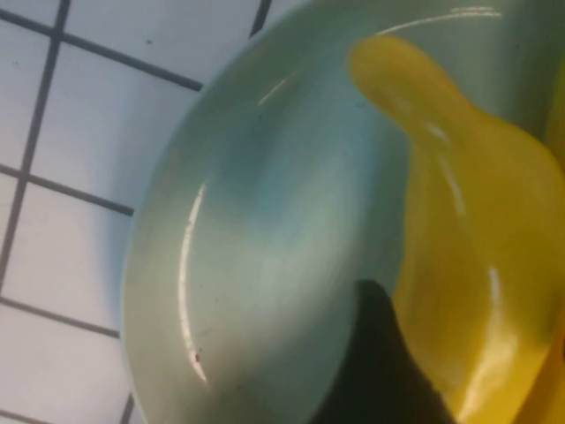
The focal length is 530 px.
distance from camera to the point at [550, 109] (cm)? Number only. 14.4
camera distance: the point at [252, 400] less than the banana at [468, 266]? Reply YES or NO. NO.
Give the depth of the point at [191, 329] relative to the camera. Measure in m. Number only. 0.161
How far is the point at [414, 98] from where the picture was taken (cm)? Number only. 13.3
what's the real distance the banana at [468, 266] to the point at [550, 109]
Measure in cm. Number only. 5.0
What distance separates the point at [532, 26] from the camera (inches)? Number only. 5.5
